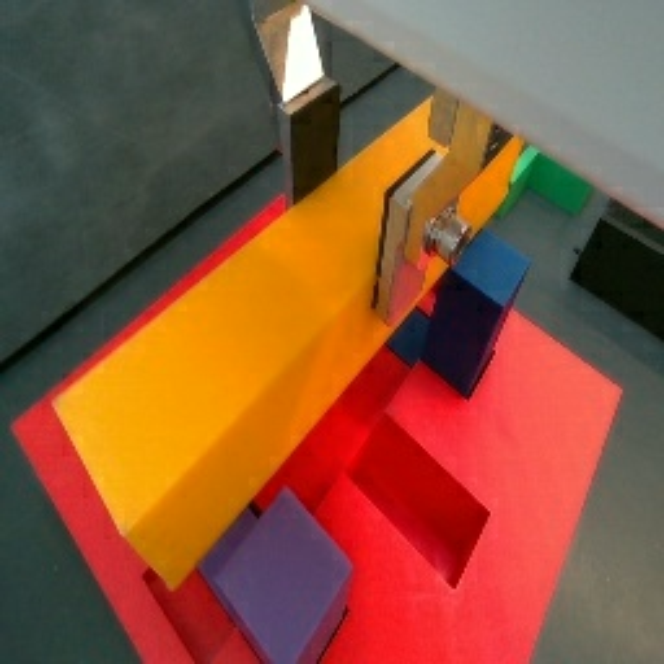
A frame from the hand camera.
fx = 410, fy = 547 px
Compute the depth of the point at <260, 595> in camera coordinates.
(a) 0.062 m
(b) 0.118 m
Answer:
b
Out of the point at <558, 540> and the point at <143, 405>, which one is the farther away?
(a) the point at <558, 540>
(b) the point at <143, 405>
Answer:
a
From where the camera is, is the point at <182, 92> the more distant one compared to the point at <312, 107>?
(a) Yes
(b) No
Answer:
a
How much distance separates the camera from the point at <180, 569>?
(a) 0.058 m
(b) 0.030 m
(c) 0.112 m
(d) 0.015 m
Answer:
c
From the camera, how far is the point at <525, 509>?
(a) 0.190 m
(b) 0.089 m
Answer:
a
